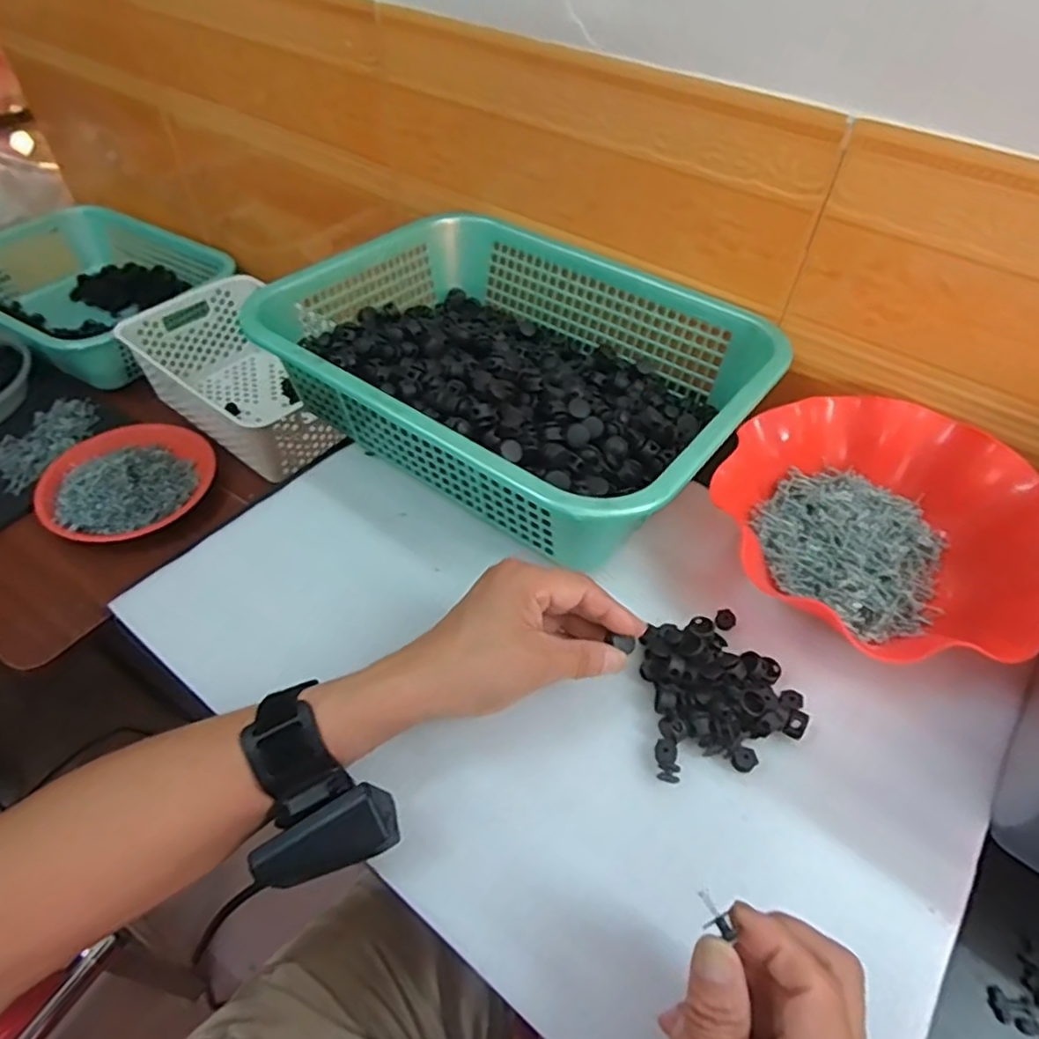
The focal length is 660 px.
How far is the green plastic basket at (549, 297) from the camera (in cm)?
56.8
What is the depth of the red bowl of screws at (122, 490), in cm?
80.4
